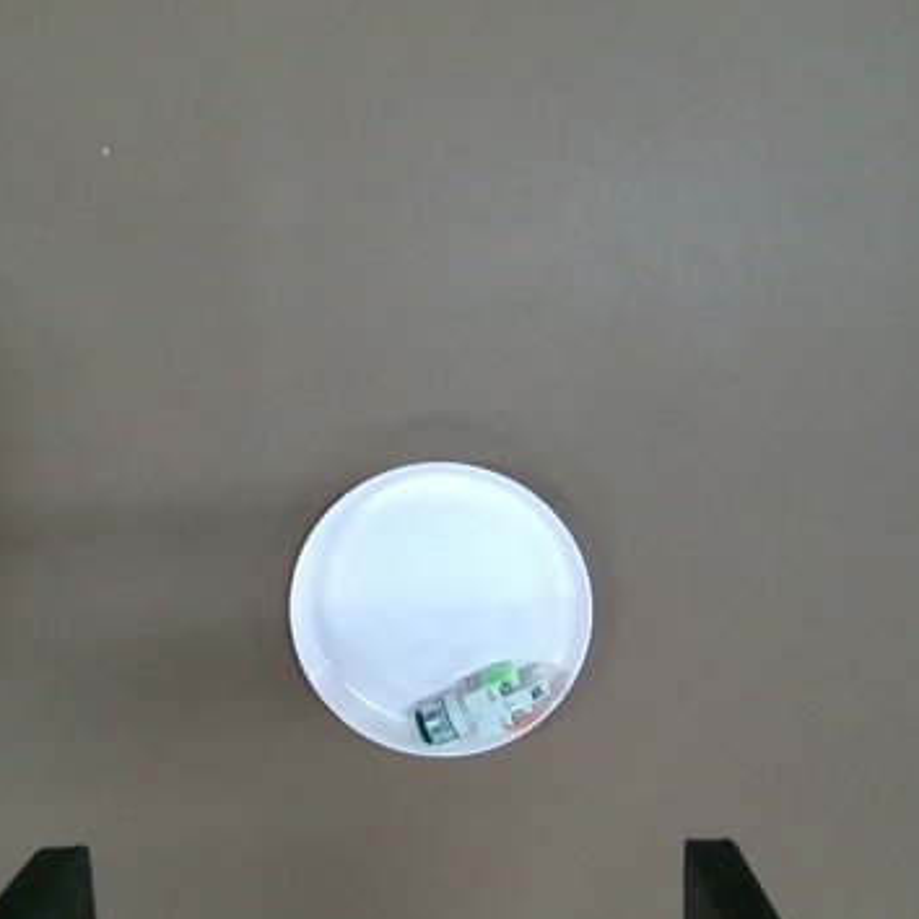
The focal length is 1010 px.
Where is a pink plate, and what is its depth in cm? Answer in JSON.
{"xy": [424, 559], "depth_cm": 62.2}
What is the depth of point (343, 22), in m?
0.58
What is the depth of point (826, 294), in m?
0.60
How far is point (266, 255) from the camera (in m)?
0.60
